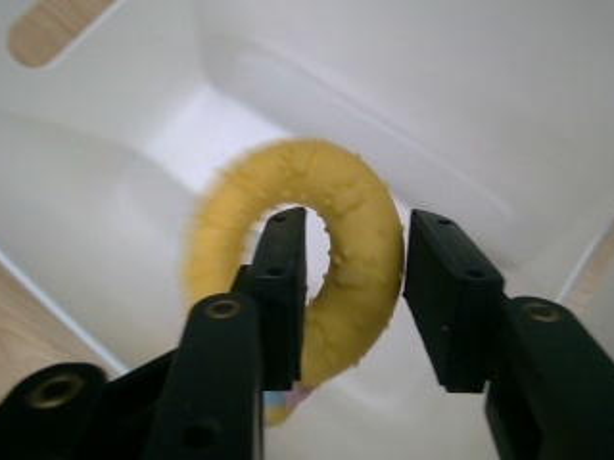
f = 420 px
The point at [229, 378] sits 55 millimeters from the camera.
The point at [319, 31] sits 249 millimeters from the camera.
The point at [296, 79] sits 286 millimeters from the camera.
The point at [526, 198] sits 238 millimeters from the camera.
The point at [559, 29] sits 152 millimeters from the camera.
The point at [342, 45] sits 247 millimeters from the camera.
